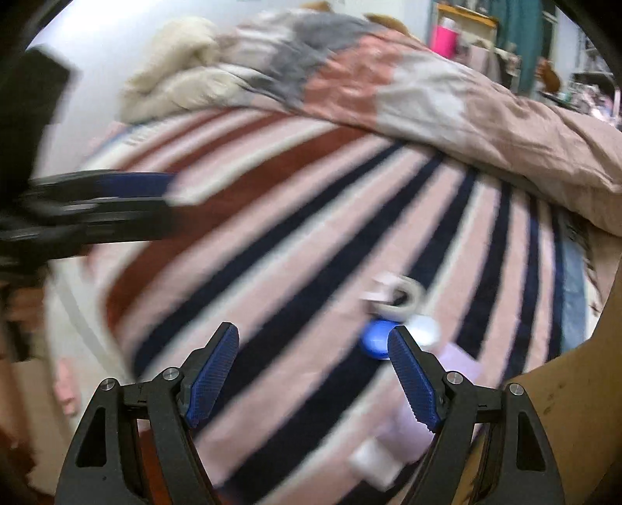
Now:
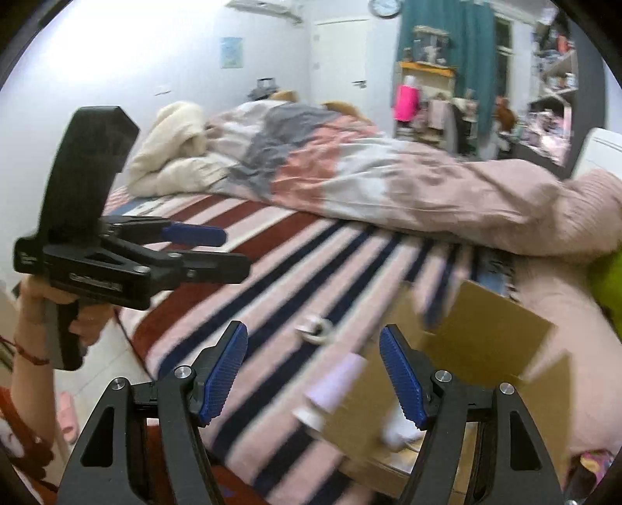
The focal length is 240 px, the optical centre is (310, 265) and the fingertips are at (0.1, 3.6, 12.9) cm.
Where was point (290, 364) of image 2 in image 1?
[352, 363]
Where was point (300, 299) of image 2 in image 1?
[363, 245]
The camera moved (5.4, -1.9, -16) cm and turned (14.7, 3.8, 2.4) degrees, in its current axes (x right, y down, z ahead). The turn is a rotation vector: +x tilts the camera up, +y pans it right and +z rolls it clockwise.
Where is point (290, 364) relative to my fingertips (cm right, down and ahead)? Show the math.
Match in image 1: (352, 363)
Lens distortion: small
Corrected for the turn = (352, 363) rotated by (-14.7, -3.8, -2.4) degrees = (347, 442)
Shift in y = 442 − 364 = 78 px
Pixels from centre = 442 − 265 = 177 px
Depth = (focal length × move down − pixels from centre × move ahead) / shift = (240 × (-1.9) − 177 × (-16)) / 78 = (-456 − (-2832)) / 78 = 2376 / 78 = 30.5 cm
Right of the camera ≈ -2.6 cm
Down from the camera ≈ 13.4 cm
Offset = (right, down, depth) − fingertips = (-2.6, 13.4, 30.5) − (0.1, 3.6, 12.9) = (-2.7, 9.8, 17.6) cm
Would closing now pinch that exact spot? no
